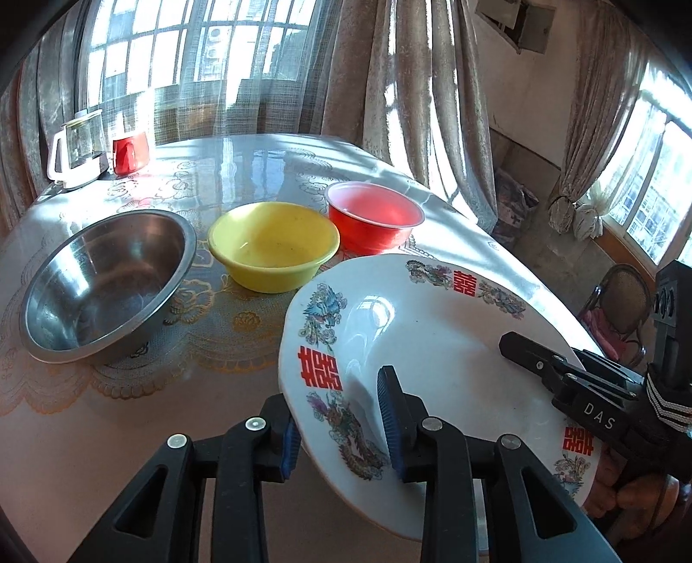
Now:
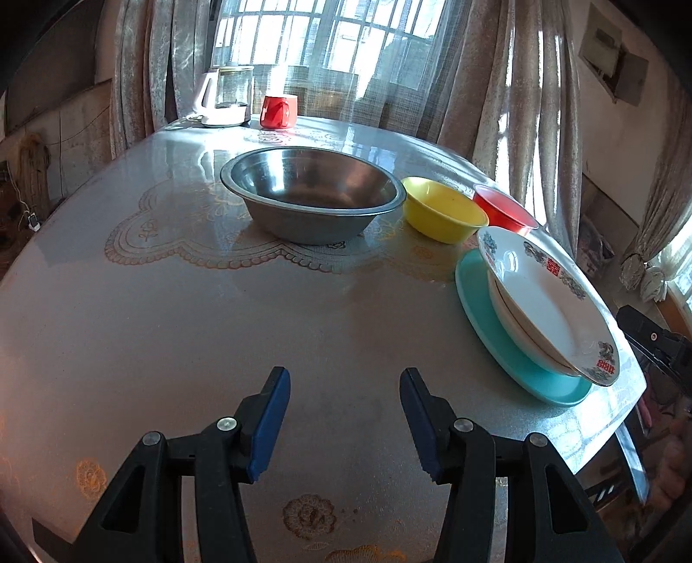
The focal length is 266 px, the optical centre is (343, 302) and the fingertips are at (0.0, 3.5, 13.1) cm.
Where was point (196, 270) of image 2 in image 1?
[38, 417]
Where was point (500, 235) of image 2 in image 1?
[350, 275]
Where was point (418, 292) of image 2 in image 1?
[227, 401]
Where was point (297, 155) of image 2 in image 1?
[84, 242]
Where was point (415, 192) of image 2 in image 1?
[235, 232]
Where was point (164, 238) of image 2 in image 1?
[15, 378]
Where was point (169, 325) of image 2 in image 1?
out of view
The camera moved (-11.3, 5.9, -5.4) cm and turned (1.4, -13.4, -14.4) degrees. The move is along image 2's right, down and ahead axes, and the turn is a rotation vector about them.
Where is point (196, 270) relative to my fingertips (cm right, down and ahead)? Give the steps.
Match in image 1: (38, 417)
Lens distortion: too large to triangulate
Depth ~ 18.6 cm
Right of the camera ~ -11.6 cm
Down from the camera ~ -2.5 cm
From the fingertips = (right, down, depth) - fingertips = (-11.6, -2.5, 18.6) - (0.0, 3.5, 13.1) = (-11.6, -6.0, 5.5) cm
Between the fingers? no
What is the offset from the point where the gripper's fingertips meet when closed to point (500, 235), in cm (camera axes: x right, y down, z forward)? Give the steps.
Match in image 1: (350, 275)
Lens distortion: too large to triangulate
Depth ~ 23.7 cm
Right of the camera ~ 16.3 cm
Down from the camera ~ -7.0 cm
From the fingertips = (right, down, depth) - fingertips = (16.3, -7.0, 23.7) - (0.0, 3.5, 13.1) = (16.3, -10.5, 10.6) cm
Between the fingers? no
